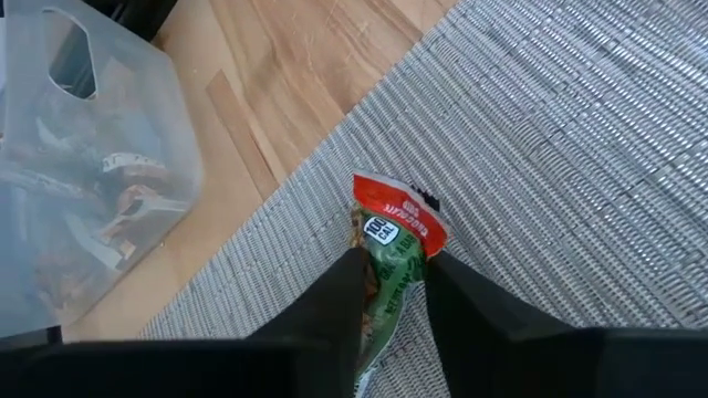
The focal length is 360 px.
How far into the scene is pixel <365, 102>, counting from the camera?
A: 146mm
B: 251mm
A
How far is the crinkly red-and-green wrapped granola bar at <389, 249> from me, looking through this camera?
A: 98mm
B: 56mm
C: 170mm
A
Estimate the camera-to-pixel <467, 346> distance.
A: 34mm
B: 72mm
B
